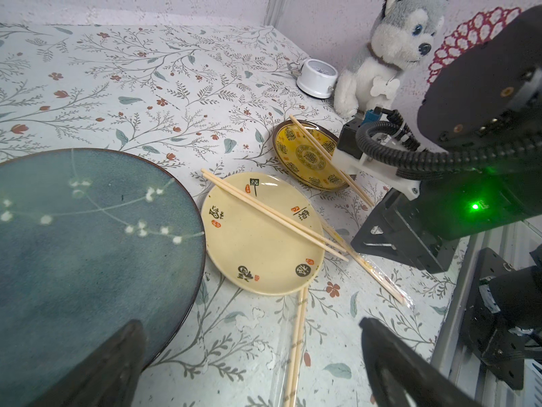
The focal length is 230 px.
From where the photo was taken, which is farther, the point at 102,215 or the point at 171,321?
the point at 102,215

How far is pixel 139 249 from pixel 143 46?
0.39 metres

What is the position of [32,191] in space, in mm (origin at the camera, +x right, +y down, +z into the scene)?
(-217, -11, 195)

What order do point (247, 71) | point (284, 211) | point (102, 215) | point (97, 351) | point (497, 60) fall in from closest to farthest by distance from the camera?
point (97, 351) < point (497, 60) < point (102, 215) < point (284, 211) < point (247, 71)

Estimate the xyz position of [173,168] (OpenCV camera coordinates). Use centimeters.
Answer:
(-12.4, -4.2, 28.2)

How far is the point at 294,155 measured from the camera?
0.37m

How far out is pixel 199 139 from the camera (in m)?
0.33

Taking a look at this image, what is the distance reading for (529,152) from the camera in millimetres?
112

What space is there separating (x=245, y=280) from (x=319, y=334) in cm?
9.0

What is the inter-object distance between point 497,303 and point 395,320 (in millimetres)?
167

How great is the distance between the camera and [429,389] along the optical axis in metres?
0.06

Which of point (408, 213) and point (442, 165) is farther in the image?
point (408, 213)

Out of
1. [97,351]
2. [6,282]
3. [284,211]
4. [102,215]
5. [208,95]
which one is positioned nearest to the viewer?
[97,351]

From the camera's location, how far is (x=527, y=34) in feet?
0.42

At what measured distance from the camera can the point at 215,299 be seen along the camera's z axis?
21.5 cm

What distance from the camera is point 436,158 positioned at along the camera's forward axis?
0.474 ft

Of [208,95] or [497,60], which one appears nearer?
[497,60]

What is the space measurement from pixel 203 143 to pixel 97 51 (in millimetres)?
249

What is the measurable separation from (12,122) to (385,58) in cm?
56.0

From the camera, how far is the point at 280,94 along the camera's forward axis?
18.73 inches

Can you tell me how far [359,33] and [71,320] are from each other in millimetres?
753

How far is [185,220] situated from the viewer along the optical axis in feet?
0.74

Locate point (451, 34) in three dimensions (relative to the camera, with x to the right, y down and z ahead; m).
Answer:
(0.372, -0.328, 0.488)
